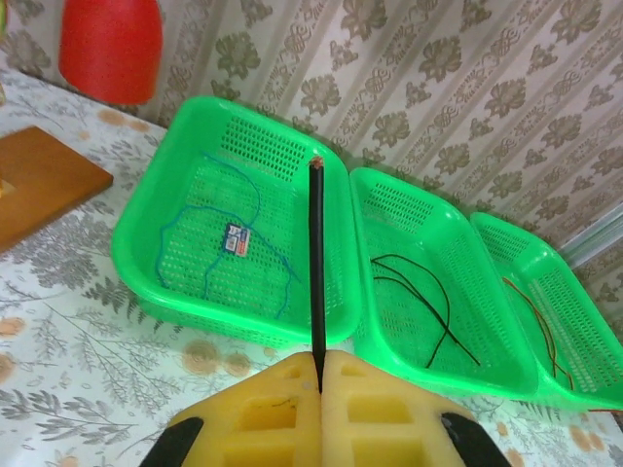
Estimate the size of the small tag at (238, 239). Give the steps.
True size ≈ 3.5 cm
Opposite edges: (224, 237), (249, 242)
Size in pixels = √((249 − 224)² + (242 − 237)²) = 25 px
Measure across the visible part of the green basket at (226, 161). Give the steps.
True size ≈ 26.3 cm
Opposite edges: (133, 195), (355, 249)
Size in pixels = √((355 − 133)² + (249 − 195)²) = 228 px
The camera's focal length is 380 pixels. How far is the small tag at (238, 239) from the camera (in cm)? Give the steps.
Depth = focal length × true size / size in pixels = 380 × 3.5 / 25 = 53.2 cm
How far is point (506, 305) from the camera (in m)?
0.569
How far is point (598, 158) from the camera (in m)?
0.721
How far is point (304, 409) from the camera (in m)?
0.067
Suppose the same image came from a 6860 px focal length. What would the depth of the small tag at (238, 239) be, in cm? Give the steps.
Depth = focal length × true size / size in pixels = 6860 × 3.5 / 25 = 960.4 cm
